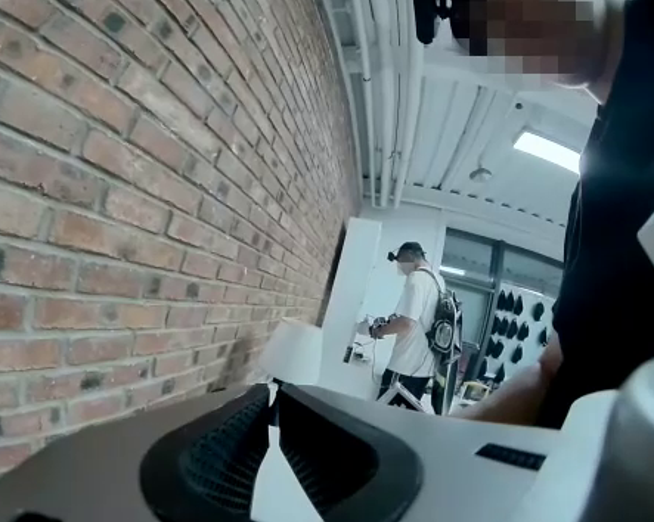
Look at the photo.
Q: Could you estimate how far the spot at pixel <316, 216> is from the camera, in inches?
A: Around 48.5 in
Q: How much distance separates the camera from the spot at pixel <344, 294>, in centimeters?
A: Around 185.6 cm
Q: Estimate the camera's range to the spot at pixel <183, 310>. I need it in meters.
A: Around 0.406 m
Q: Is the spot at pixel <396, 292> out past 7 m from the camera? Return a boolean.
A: False
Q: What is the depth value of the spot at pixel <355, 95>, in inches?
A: Around 58.2 in
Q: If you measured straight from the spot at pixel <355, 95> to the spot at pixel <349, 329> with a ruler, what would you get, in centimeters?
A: Around 180.2 cm
